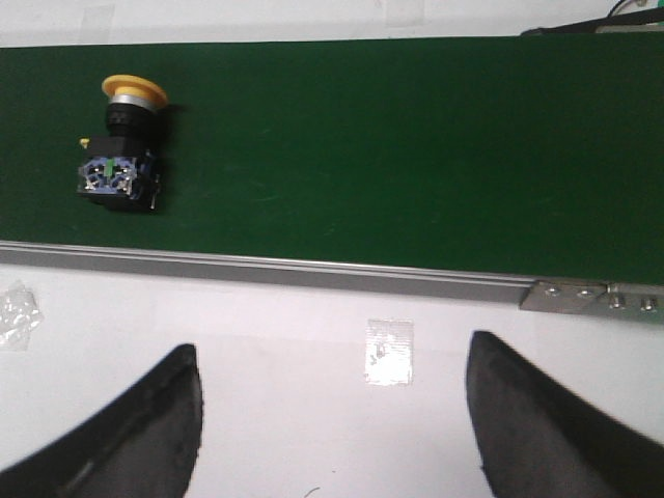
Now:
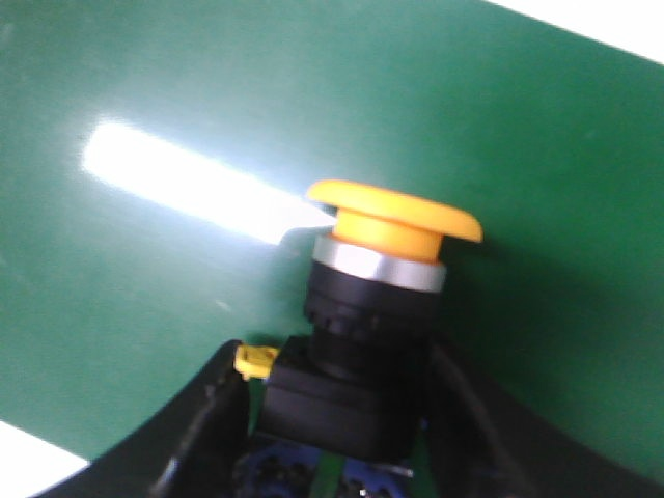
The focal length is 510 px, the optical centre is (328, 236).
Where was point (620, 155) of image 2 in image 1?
[409, 72]
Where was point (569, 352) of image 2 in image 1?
[415, 148]
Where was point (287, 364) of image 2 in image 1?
on the gripper
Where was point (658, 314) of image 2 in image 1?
[445, 122]
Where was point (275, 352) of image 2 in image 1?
on the gripper
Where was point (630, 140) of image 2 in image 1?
[411, 66]
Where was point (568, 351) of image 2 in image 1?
[414, 148]
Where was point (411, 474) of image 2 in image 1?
on the gripper
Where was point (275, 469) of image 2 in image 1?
on the gripper
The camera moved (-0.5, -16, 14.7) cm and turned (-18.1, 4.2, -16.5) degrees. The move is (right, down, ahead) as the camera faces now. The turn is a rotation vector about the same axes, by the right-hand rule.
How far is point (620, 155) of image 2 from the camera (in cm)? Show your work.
Match in image 1: (409, 72)
Lens distortion: small
With the camera's turn undone = (409, 72) rotated by (18.1, -4.2, 16.5) degrees = (456, -96)
Parallax in y = -96 - 155 = -251 px
Pixels from centre = -96 - 236 = -332 px
Depth = (focal length × move down - pixels from centre × move ahead) / parallax = (510 × (-16) - (-332) × 14.7) / (-251) = (-8160 - (-4880.4)) / (-251) = -3279.6 / (-251) = 13.1 cm
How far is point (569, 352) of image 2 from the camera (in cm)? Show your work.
Match in image 1: (415, 148)
Lens distortion: small
With the camera's turn undone = (415, 148) rotated by (18.1, -4.2, 16.5) degrees = (432, -2)
Parallax in y = -2 - 352 = -354 px
Pixels from centre = -2 - 236 = -238 px
Depth = (focal length × move down - pixels from centre × move ahead) / parallax = (510 × (-16) - (-238) × 14.7) / (-354) = (-8160 - (-3498.6)) / (-354) = -4661.4 / (-354) = 13.2 cm
